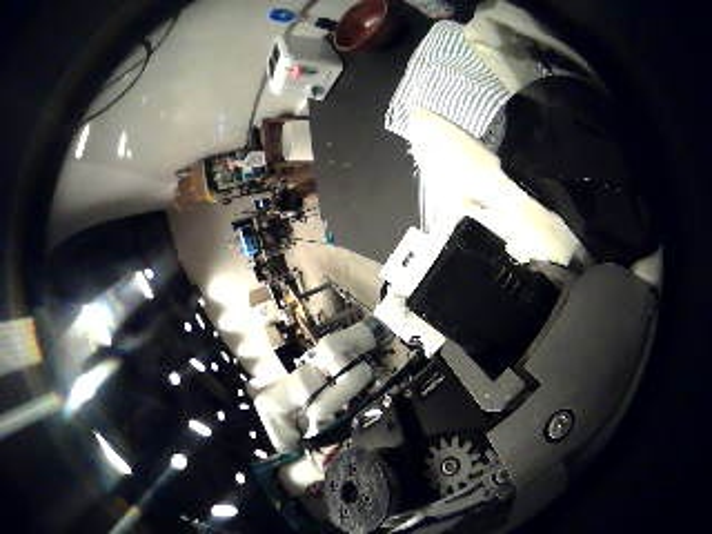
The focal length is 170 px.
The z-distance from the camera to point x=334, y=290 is 305 centimetres.
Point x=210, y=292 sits 475 centimetres from the camera.
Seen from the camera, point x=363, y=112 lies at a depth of 34 centimetres.
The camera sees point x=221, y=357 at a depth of 448 centimetres.
